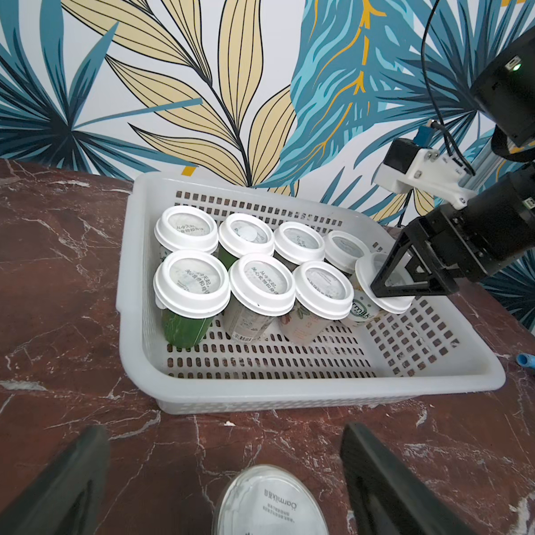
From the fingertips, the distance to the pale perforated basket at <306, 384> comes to 5.0 in.
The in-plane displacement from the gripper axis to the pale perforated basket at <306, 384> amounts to 2.2 in right and 2.9 in down.
